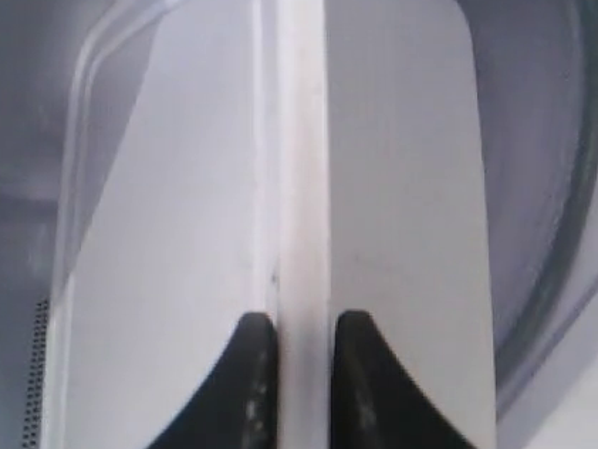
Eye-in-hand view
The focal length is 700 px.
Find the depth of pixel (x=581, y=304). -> Depth: 20.2cm.
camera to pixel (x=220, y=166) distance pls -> Somewhere near 16.0cm.
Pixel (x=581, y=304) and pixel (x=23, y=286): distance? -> Approximately 28.8cm.
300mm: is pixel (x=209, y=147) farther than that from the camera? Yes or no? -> no
